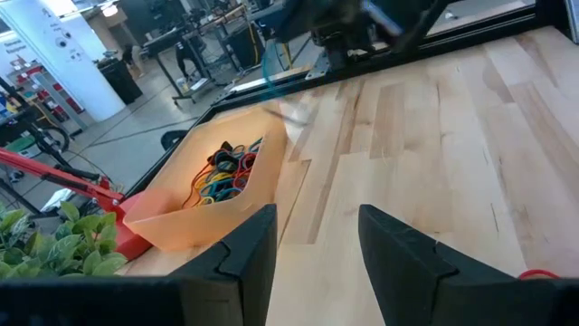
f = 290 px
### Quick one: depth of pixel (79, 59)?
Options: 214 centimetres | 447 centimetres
447 centimetres

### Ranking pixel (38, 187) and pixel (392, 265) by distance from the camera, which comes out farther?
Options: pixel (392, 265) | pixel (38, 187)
pixel (38, 187)

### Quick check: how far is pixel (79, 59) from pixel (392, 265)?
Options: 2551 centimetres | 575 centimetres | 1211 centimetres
575 centimetres

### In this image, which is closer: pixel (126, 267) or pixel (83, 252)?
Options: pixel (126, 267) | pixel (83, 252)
pixel (83, 252)

